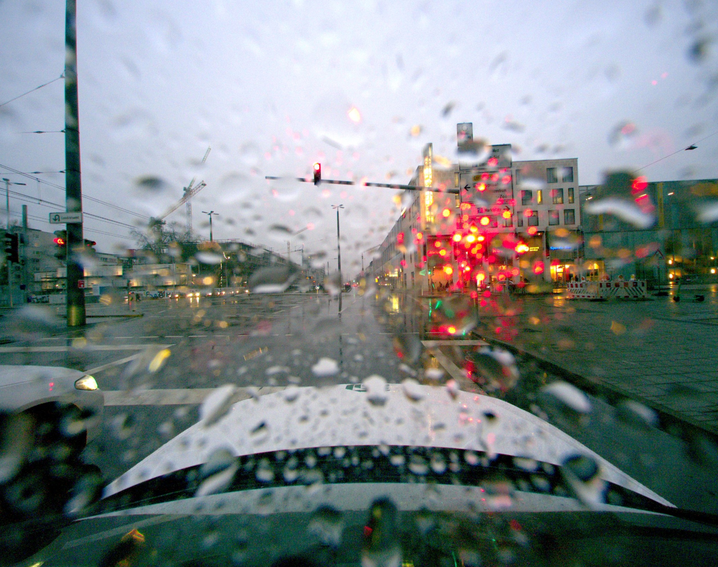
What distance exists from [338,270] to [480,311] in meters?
34.8

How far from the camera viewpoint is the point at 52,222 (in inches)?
392

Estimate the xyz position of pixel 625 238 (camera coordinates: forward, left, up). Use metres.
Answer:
(47.02, -45.82, 7.50)

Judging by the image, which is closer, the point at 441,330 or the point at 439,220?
the point at 441,330

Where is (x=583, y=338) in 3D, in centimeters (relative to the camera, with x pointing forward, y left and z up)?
(621, -507, -129)

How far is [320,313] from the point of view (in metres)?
39.4

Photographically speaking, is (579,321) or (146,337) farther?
(579,321)

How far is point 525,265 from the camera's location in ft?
157

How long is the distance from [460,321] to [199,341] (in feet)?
28.3

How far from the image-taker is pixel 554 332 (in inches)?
281

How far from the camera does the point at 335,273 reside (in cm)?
4007

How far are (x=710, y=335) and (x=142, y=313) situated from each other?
19.9 m

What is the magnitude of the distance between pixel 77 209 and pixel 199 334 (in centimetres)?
747

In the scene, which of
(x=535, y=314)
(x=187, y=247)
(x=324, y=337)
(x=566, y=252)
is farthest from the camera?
(x=187, y=247)

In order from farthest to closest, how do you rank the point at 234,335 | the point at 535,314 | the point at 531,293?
the point at 531,293 > the point at 535,314 > the point at 234,335

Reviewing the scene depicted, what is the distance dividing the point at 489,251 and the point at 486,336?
137ft

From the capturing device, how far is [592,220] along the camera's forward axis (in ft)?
156

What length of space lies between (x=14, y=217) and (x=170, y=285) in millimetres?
67612

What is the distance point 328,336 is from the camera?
25.2 feet

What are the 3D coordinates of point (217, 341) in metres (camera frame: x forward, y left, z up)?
(7.35, 4.02, -1.60)

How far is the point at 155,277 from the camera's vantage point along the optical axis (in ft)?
218

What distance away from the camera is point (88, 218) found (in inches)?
405

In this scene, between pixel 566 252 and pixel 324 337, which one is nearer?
pixel 324 337
